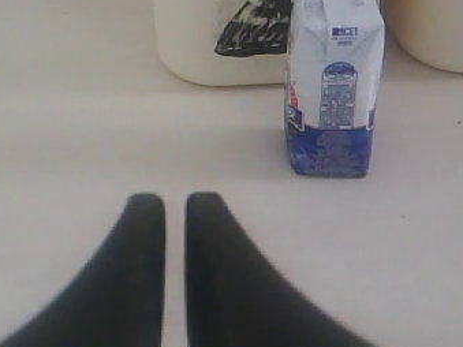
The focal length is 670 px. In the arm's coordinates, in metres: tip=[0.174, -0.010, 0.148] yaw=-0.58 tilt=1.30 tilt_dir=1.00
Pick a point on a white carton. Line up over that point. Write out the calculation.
White carton: at (336, 26)
Going straight down, the gripper lands: below the image
Gap right in the image ≈ 0.078 m
Gap up in the image ≈ 0.220 m
Image right, in the arm's axes = (cos(yaw), sin(yaw)) = (cos(-0.58), sin(-0.58)) = (0.836, -0.548)
Image up, in the arm's axes = (-sin(yaw), cos(yaw)) = (0.548, 0.836)
Move = gap right × image right + gap up × image up = 0.078 × (0.836, -0.548) + 0.220 × (0.548, 0.836) = (0.186, 0.141) m
Target = tip + move = (0.174, -0.010) + (0.186, 0.141) = (0.360, 0.131) m
Distance to move = √(0.186² + 0.141²) = 0.233 m
Lined up before the move (within 0.02 m)? 0.233 ≥ 0.02, so no
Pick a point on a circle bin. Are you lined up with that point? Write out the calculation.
Circle bin: at (221, 14)
Going straight down, the gripper lands: below the image
Gap right in the image ≈ 0.025 m
Gap up in the image ≈ 0.310 m
Image right, in the arm's axes = (cos(yaw), sin(yaw)) = (cos(-0.58), sin(-0.58)) = (0.836, -0.548)
Image up, in the arm's axes = (-sin(yaw), cos(yaw)) = (0.548, 0.836)
Move = gap right × image right + gap up × image up = 0.025 × (0.836, -0.548) + 0.310 × (0.548, 0.836) = (0.191, 0.245) m
Target = tip + move = (0.174, -0.010) + (0.191, 0.245) = (0.365, 0.235) m
Distance to move = √(0.191² + 0.245²) = 0.311 m
Lined up (within 0.02 m)? 0.311 ≥ 0.02, so no
